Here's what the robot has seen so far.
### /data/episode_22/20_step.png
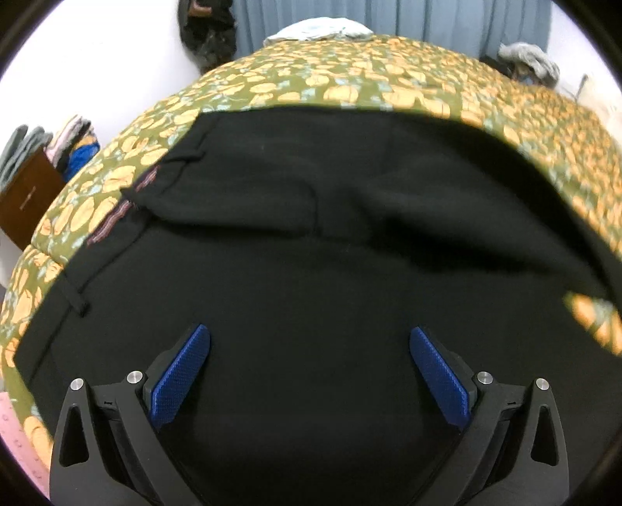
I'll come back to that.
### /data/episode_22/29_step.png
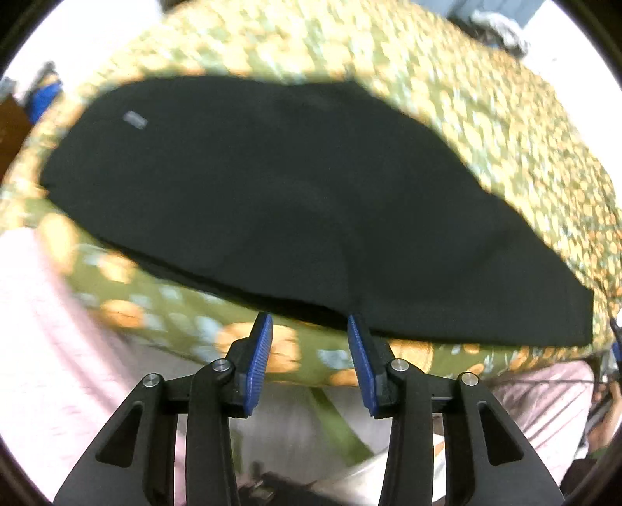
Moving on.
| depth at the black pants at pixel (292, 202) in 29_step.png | 174 millimeters. |
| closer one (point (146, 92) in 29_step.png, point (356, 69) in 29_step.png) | Point (146, 92) in 29_step.png. |
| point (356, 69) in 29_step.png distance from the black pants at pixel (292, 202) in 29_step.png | 285 millimeters. |
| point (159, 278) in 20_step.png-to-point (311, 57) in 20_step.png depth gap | 333 millimeters. |
